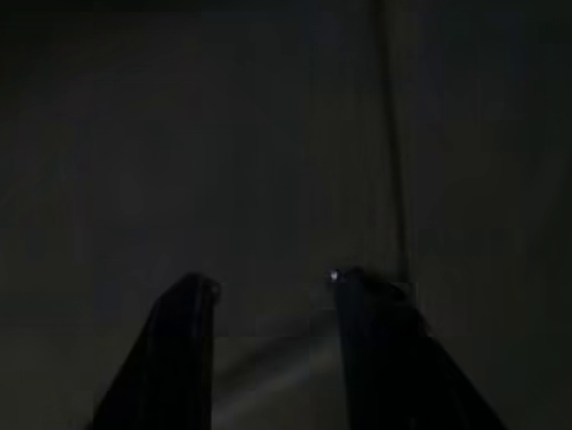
Say the depth of pixel (136, 197). Measure in centimetres.

18.3 centimeters

What is the distance between the camera and pixel (434, 209)? Measure in centimetres.

25.2 centimeters

Give an estimate of the distance between pixel (85, 271) and pixel (187, 149). Measure in centimetres.

4.6 centimeters

Where along the depth axis is pixel (85, 271), counting from the camera? Measure in centimetres.

19.1 centimeters

